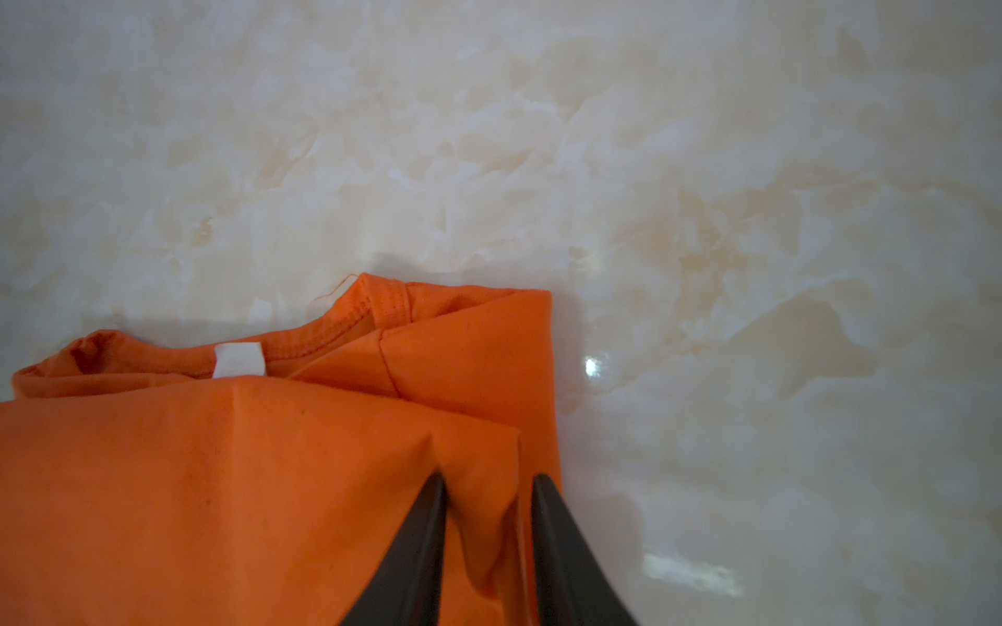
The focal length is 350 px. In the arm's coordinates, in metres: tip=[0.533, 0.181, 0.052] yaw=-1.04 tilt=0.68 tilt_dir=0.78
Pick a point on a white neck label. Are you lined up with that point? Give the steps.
White neck label: at (239, 361)
Spot straight below the gripper: (493, 503)
Error right in the image ≈ -0.109 m
Error up in the image ≈ 0.036 m
Image right, in the arm's axes = (cos(yaw), sin(yaw)) = (cos(-1.04), sin(-1.04)) = (0.506, -0.862)
Image up, in the arm's axes = (-sin(yaw), cos(yaw)) = (0.862, 0.506)
Move = error right × image right + error up × image up = -0.109 × (0.506, -0.862) + 0.036 × (0.862, 0.506) = (-0.024, 0.112) m
New position = tip + move = (0.533, 0.181) + (-0.024, 0.112) = (0.509, 0.293) m
Length of the move = √((-0.024)² + 0.112²) = 0.115 m
Lined up (within 0.02 m)? 0.115 ≥ 0.02, so no
